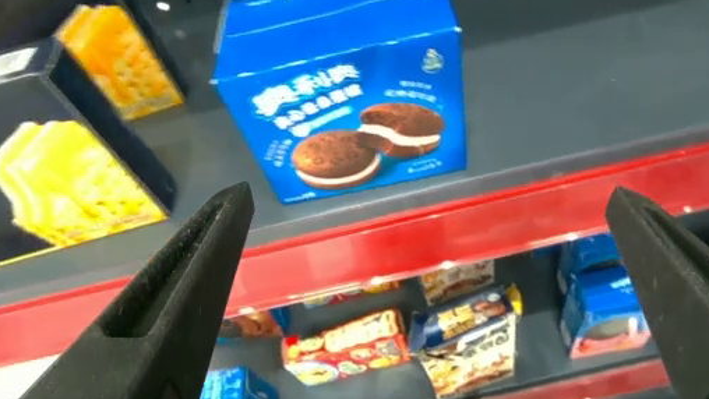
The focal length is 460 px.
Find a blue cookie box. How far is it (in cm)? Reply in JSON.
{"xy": [339, 45], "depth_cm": 20.7}
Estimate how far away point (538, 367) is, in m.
0.604
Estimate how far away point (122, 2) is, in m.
0.300
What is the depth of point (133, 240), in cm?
28.0
